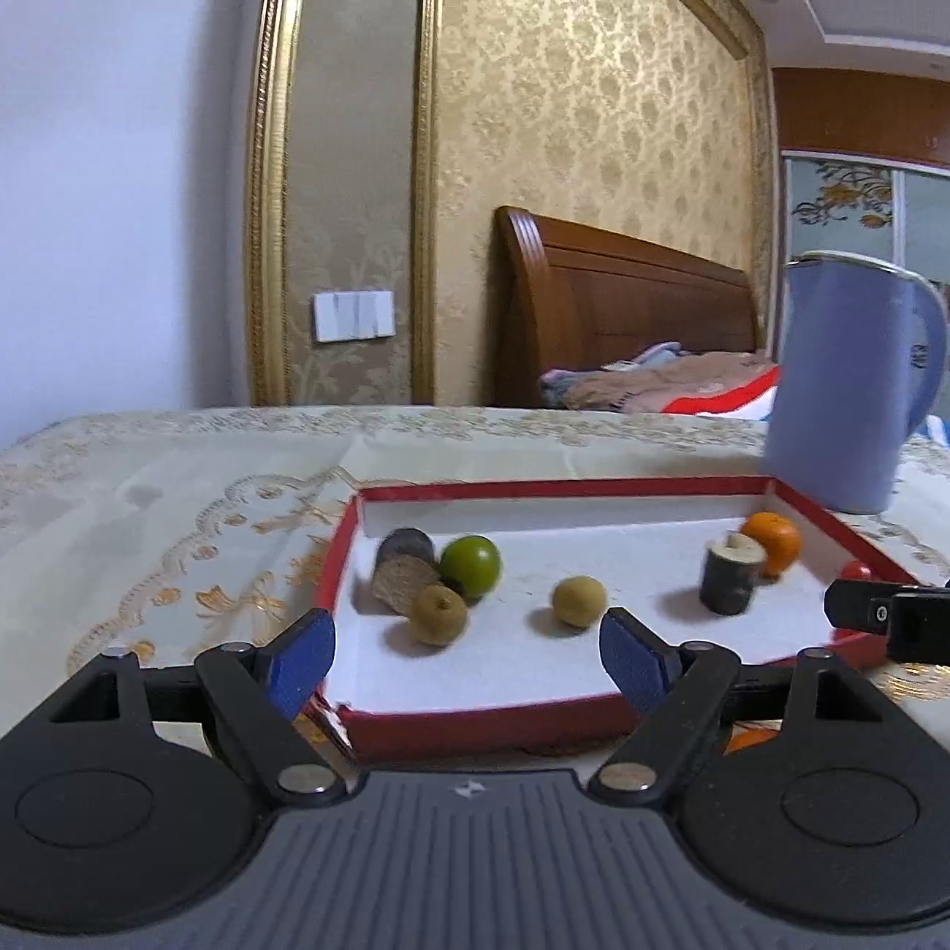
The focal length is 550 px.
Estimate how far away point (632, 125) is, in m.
1.510
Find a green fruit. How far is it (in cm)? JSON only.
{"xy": [471, 562], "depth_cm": 28.0}
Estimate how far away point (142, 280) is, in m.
0.766
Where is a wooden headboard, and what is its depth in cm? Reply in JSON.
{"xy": [593, 298], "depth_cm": 140.0}
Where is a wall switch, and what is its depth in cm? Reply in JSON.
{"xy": [346, 315], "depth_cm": 97.0}
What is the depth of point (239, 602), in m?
0.279
